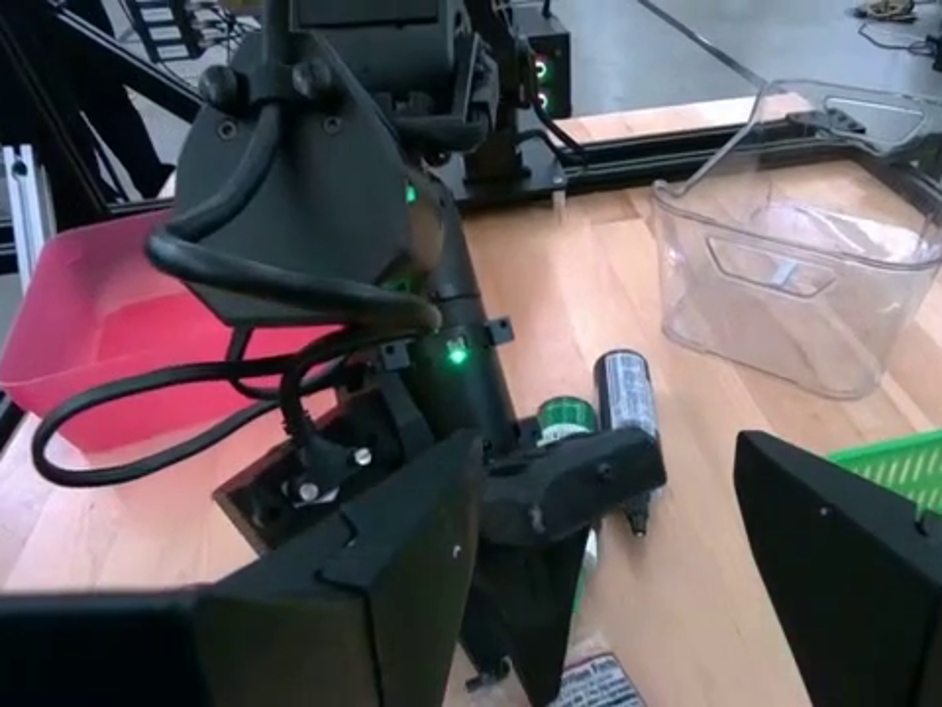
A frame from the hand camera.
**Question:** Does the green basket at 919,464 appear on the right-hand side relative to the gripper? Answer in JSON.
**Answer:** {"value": true}

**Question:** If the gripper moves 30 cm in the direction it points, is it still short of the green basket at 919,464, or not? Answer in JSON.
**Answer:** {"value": false}

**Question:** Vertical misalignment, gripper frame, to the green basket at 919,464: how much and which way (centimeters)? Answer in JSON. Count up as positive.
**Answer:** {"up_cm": -10.4}

